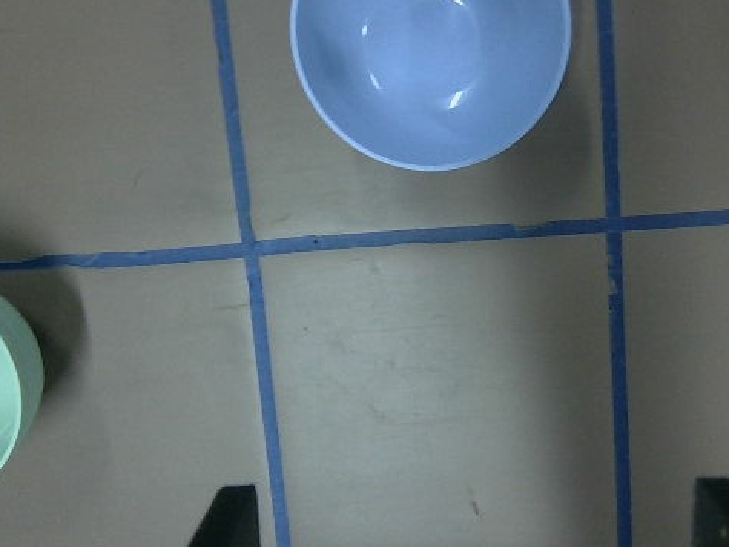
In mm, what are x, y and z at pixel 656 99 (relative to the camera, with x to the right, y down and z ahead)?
(181, -108, 428)

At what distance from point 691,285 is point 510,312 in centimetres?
11.9

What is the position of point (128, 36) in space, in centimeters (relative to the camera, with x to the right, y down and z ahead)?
(-14.9, -15.0, 45.6)

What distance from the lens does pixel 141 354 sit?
501 mm

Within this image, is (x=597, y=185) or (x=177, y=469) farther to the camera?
(x=177, y=469)

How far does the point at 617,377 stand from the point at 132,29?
1.270 ft

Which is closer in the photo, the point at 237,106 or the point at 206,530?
the point at 206,530

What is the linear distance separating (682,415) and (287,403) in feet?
0.879

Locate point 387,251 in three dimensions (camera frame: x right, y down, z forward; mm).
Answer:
(15, -15, 468)

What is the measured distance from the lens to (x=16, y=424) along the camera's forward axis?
0.457 meters

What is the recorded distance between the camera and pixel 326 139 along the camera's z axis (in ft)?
1.500

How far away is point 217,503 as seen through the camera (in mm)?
143

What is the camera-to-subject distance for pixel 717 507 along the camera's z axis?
5.11 inches

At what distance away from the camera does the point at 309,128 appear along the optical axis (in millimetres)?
457

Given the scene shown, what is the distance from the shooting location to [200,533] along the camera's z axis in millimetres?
130

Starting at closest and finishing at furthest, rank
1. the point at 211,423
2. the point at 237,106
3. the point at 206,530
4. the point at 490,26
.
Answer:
the point at 206,530
the point at 490,26
the point at 237,106
the point at 211,423

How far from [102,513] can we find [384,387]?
22.5 cm

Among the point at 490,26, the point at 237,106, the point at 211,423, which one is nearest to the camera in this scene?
the point at 490,26

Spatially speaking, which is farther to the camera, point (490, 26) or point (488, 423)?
point (488, 423)

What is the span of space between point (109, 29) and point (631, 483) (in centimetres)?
45.7

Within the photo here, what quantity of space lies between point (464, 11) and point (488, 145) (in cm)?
8.6

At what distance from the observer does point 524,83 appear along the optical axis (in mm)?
415

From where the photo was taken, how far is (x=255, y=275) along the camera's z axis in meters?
0.481
